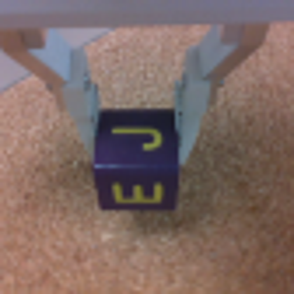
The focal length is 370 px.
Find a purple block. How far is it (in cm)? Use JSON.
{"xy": [134, 166], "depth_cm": 15.4}
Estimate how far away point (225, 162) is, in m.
0.240
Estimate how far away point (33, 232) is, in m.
0.221
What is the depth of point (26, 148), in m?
0.263
